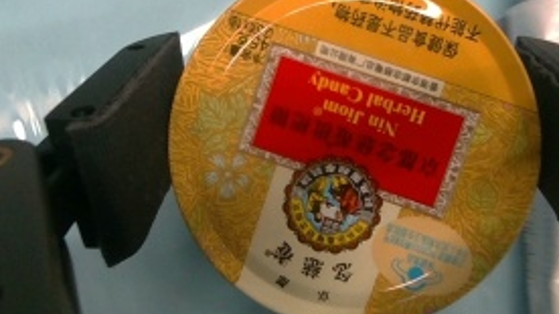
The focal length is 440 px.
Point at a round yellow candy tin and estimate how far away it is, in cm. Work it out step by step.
Location: (355, 124)
Opposite edges: (171, 144), (539, 144)
Size in the image = 539 - 171 = 368 px
True size ≈ 6.3 cm
Depth = focal length × true size / size in the image = 440 × 6.3 / 368 = 7.5 cm
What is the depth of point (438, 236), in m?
0.07
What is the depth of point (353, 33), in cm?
7.4
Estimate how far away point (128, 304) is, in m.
0.11
